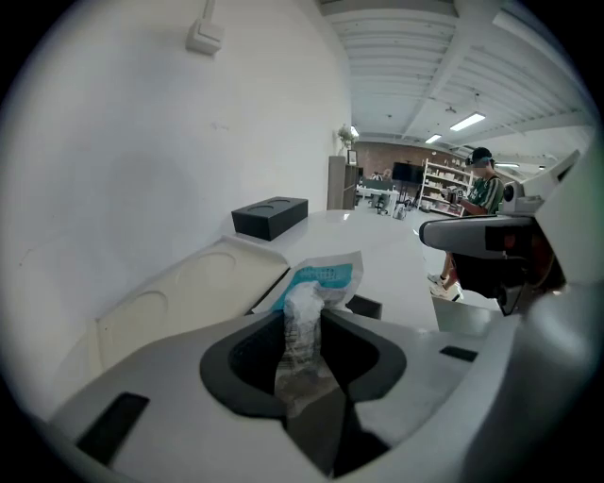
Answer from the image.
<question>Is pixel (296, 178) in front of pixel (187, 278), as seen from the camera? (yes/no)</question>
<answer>no</answer>
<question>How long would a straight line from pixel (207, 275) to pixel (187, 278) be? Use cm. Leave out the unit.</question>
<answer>2.8</answer>
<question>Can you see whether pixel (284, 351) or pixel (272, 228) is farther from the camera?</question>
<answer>pixel (272, 228)</answer>
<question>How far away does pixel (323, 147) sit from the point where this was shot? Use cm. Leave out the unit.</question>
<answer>91.5</answer>
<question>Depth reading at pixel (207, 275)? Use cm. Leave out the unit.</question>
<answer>16.1</answer>
